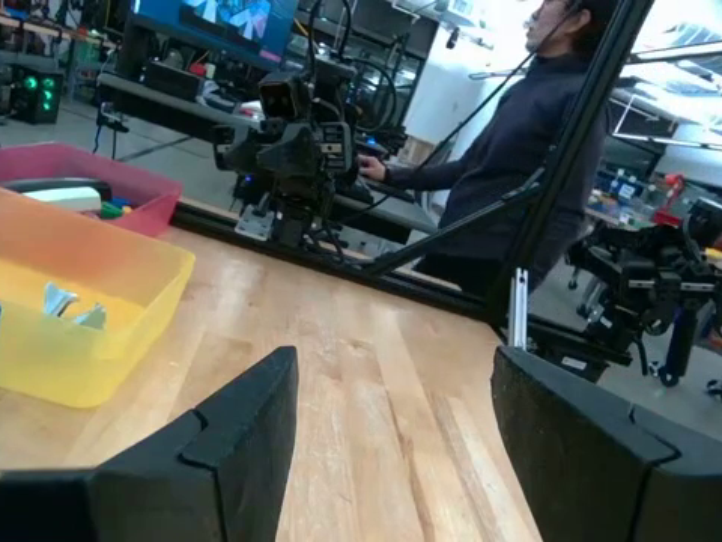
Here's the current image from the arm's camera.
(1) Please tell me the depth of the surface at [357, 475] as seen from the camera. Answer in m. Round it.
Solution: 0.36 m, roughly.
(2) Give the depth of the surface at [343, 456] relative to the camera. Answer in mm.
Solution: The depth is 372 mm.
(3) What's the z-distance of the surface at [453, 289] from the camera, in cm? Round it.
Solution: I'd estimate 85 cm.
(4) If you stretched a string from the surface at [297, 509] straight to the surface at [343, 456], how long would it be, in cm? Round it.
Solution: That's roughly 7 cm.
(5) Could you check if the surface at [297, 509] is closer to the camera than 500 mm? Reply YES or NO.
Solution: YES
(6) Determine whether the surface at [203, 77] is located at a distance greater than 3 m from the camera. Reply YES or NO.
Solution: NO
